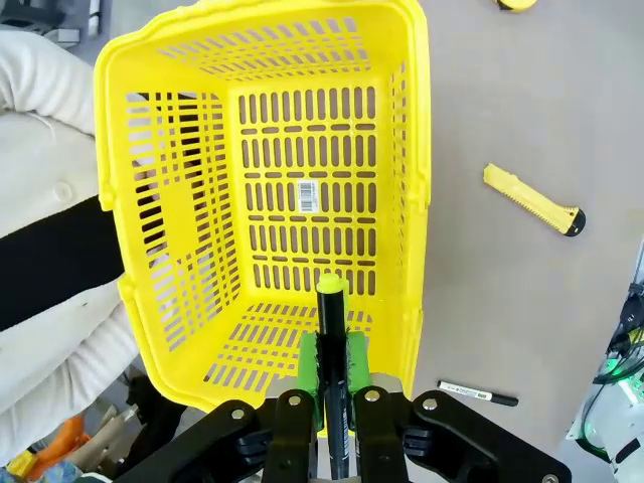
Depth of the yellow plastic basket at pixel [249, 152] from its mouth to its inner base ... 18.6 cm
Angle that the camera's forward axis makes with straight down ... 23 degrees
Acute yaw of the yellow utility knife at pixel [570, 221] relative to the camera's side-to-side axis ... 18 degrees
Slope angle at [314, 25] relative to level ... 84 degrees
